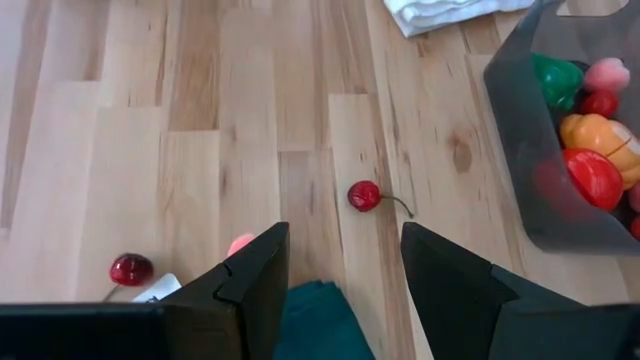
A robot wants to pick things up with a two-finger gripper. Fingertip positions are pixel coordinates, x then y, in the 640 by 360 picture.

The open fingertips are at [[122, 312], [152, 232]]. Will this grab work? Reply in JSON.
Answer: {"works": true}

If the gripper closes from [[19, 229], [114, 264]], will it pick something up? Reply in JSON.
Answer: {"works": false, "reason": "misses"}

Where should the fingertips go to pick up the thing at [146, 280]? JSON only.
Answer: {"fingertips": [[130, 304], [144, 239]]}

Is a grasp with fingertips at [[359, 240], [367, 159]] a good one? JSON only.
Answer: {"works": true}

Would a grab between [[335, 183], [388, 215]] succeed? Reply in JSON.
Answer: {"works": true}

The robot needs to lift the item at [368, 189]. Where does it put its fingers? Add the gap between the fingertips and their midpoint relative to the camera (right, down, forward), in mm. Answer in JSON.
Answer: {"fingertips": [[341, 177], [382, 219]], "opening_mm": 44, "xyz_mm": [30, 12, 247]}

